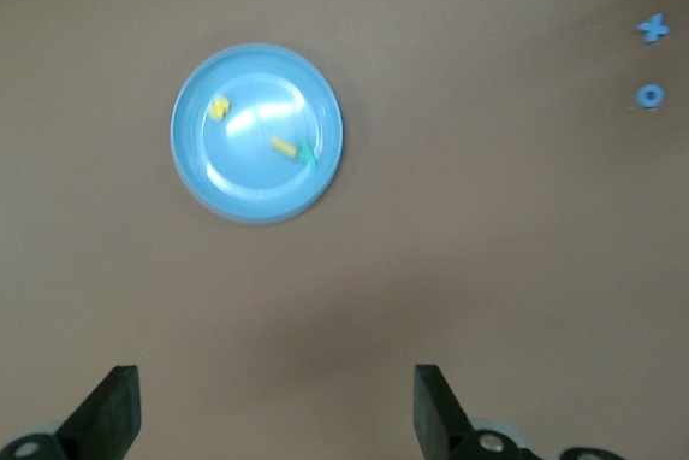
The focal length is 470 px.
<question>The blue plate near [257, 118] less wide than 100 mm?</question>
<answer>No</answer>
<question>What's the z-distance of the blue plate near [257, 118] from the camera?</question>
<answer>547 mm</answer>
